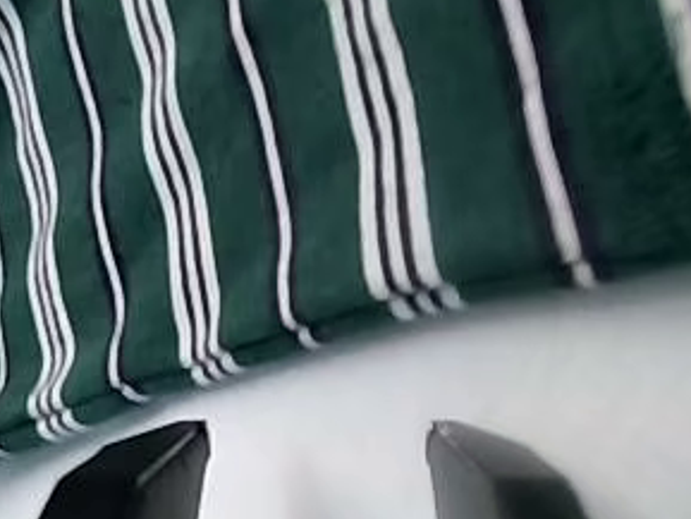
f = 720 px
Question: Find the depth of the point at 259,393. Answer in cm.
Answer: ~13.1 cm

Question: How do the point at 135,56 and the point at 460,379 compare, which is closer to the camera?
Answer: The point at 460,379

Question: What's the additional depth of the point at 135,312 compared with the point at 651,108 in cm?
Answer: ~4.8 cm

